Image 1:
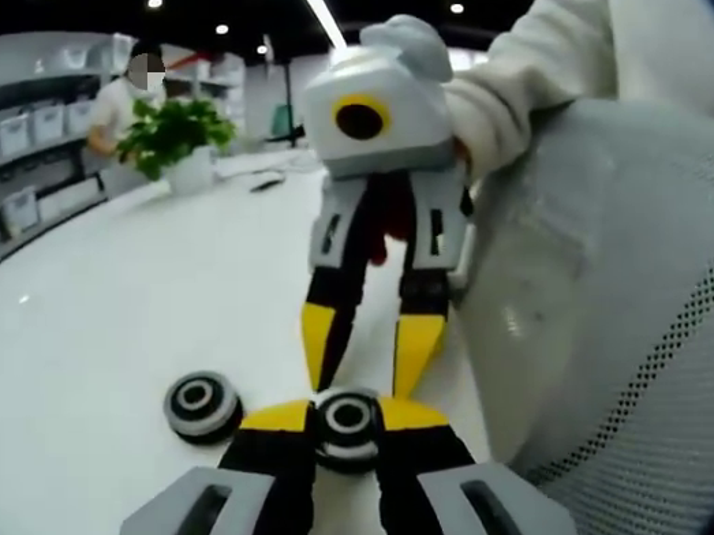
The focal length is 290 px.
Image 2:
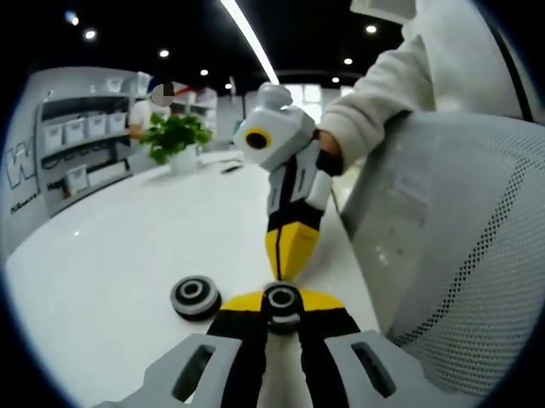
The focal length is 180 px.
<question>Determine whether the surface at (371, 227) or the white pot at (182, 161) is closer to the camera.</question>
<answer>surface at (371, 227)</answer>
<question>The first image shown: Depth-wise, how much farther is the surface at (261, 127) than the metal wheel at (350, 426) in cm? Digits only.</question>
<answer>432.6</answer>
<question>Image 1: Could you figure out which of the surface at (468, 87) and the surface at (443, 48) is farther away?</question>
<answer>surface at (468, 87)</answer>
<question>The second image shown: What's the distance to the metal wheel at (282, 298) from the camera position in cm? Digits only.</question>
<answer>12.6</answer>
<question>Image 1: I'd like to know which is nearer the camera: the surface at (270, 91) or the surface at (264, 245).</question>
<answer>surface at (264, 245)</answer>
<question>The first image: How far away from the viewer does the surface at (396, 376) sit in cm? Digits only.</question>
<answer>12.6</answer>
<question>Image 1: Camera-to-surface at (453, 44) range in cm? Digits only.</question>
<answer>385.6</answer>
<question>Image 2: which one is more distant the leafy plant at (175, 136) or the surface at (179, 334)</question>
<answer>leafy plant at (175, 136)</answer>
